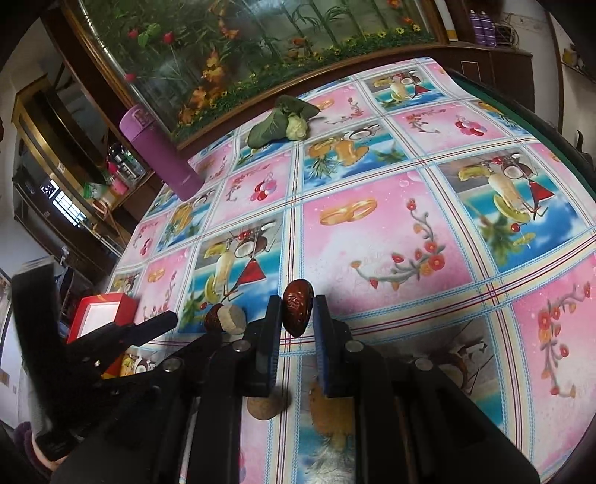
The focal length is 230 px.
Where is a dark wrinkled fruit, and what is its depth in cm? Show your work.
Location: (297, 306)
Endpoints: (292, 336), (300, 279)
Apparent size = sqrt((300 - 292)**2 + (336 - 279)**2) = 58 px
Real size ~ 3.1 cm
Depth = focal length * real size / apparent size = 230 * 3.1 / 58 = 12.3 cm
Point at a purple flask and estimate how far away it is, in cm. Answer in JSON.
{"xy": [139, 126], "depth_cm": 28.6}
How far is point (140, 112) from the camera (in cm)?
27.8
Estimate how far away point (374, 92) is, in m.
0.324
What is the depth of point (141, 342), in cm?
15.0
